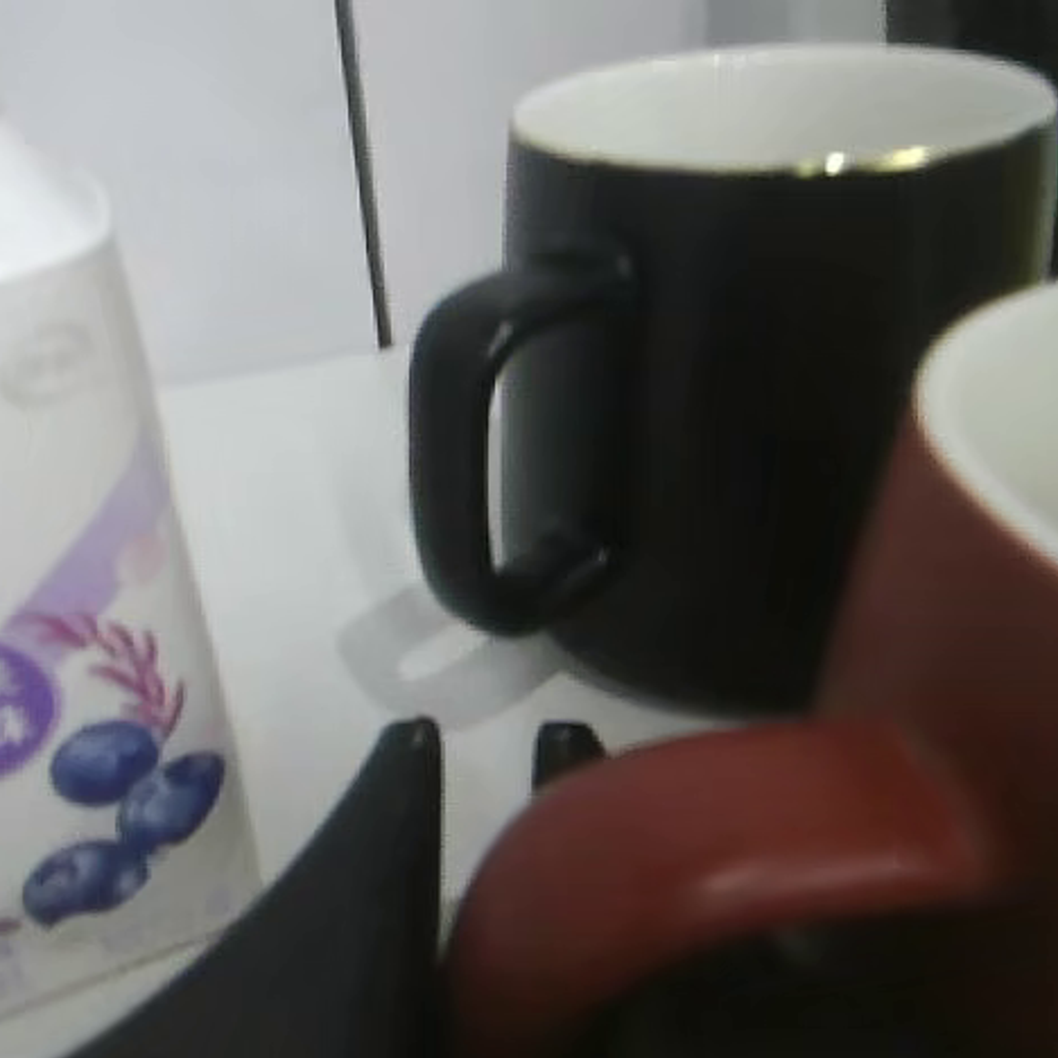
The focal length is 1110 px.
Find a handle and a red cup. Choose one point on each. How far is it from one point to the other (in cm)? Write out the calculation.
Handle: at (668, 853), depth: about 6.9 cm
Red cup: at (984, 769), depth: about 6.7 cm
Gap across the image: about 1.9 cm
Depth gap = 6.9 - 6.7 = 0.2 cm
Distance = sqrt(gap across the image^2 + depth gap^2) = sqrt(1.9^2 + 0.2^2) = 1.9 cm
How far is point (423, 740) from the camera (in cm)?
11.0
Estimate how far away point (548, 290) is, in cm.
14.9
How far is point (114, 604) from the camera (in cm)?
12.2
